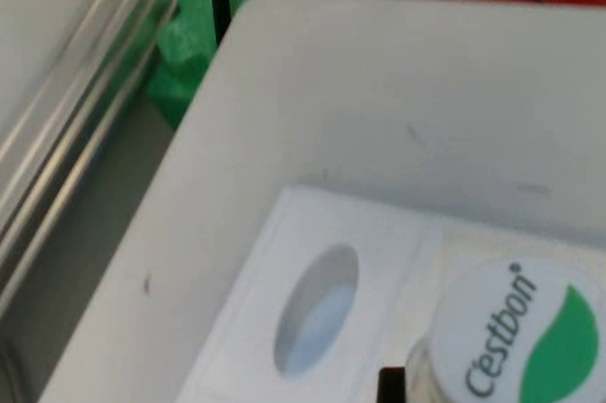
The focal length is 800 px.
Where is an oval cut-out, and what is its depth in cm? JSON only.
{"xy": [317, 309], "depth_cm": 54.5}
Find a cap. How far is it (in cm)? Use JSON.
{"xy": [529, 350], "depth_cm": 14.6}
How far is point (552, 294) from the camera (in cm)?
15.2
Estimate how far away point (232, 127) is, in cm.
65.9
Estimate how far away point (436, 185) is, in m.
0.58
